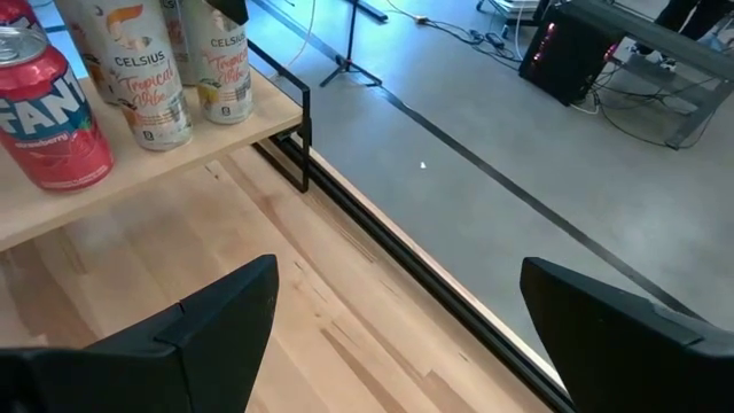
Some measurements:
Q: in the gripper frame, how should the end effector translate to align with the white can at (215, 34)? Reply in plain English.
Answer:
16.3 centimetres left and 8.5 centimetres up.
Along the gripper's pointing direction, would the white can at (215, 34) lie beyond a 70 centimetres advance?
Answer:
No.
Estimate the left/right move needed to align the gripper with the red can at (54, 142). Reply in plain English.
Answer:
Close to 25.7 centimetres left.
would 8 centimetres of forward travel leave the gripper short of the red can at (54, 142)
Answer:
Yes.
